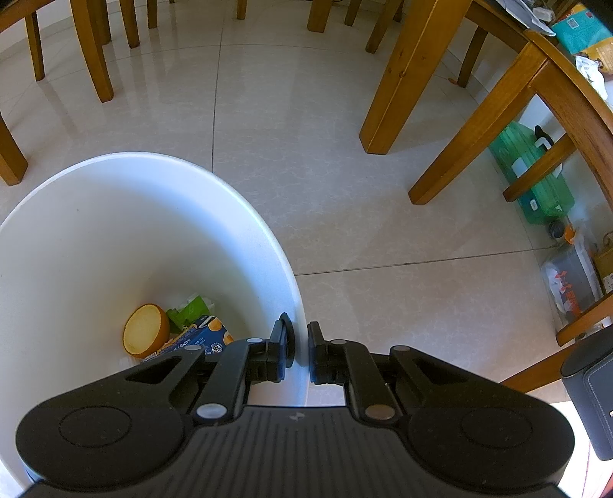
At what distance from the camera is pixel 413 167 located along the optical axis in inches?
23.45

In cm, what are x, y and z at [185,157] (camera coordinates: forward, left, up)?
(50.7, 22.3, 20.1)

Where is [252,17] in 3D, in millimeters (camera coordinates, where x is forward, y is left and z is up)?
(845, 188, 1002)

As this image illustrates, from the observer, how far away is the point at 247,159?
0.52 metres

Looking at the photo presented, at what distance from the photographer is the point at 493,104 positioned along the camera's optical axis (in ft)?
0.98

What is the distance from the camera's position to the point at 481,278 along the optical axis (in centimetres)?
51.0

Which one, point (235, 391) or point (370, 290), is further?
point (370, 290)

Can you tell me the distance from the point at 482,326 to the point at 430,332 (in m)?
0.14

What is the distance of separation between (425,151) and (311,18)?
2.406ft

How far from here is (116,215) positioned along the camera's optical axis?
17.0 centimetres

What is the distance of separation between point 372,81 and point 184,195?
0.83 m

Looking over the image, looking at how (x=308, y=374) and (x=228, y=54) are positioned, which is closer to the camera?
(x=308, y=374)

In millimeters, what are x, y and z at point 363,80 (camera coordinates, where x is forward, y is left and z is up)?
(724, -200, 545)

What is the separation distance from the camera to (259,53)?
27.83 inches

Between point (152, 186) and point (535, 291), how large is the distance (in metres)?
0.80

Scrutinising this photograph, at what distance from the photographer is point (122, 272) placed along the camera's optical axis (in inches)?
7.93

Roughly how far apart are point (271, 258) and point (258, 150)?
462mm

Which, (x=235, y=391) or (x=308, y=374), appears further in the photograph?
(x=308, y=374)

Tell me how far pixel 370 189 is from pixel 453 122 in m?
0.49

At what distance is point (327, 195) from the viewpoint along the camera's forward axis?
51.9 centimetres

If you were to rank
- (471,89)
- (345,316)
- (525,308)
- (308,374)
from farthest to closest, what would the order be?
(471,89)
(525,308)
(345,316)
(308,374)

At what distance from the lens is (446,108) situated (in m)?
0.76

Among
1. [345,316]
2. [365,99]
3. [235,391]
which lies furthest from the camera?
[365,99]
